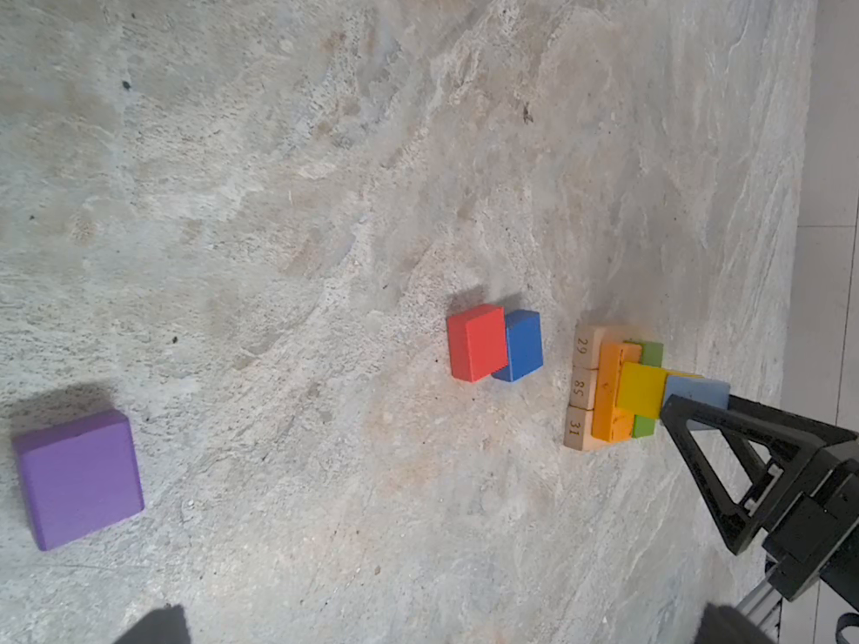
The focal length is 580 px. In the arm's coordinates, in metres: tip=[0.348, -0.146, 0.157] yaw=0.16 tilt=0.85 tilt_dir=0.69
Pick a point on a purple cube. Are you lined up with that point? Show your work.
Purple cube: pixel (80, 473)
Spot straight below the gripper: (131, 438)
Error right in the picture ~ -0.019 m
Error up in the picture ~ -0.003 m
Picture right, in the arm's axes = (cos(yaw), sin(yaw)) = (cos(0.16), sin(0.16)) = (0.987, 0.159)
Picture up, in the arm's axes = (-sin(yaw), cos(yaw)) = (-0.159, 0.987)
Move = error right * picture right + error up * picture up = -0.019 * (0.987, 0.159) + (-0.003) * (-0.159, 0.987) = (-0.018, -0.006) m
Goal = tip + move = (0.348, -0.146) + (-0.018, -0.006) = (0.330, -0.152) m
Distance to move = sqrt((-0.018)**2 + (-0.006)**2) = 0.019 m
Lined up (within 0.02 m)? 0.019 < 0.02, so yes
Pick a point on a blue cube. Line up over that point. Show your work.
Blue cube: pixel (520, 321)
Spot straight below the gripper: (131, 438)
Error right in the picture ~ 0.190 m
Error up in the picture ~ 0.024 m
Picture right, in the arm's axes = (cos(yaw), sin(yaw)) = (cos(0.16), sin(0.16)) = (0.987, 0.159)
Picture up, in the arm's axes = (-sin(yaw), cos(yaw)) = (-0.159, 0.987)
Move = error right * picture right + error up * picture up = 0.190 * (0.987, 0.159) + 0.024 * (-0.159, 0.987) = (0.184, 0.054) m
Goal = tip + move = (0.348, -0.146) + (0.184, 0.054) = (0.532, -0.092) m
Distance to move = sqrt(0.184**2 + 0.054**2) = 0.192 m
Lined up already (within 0.02 m)? 0.192 >= 0.02, so no
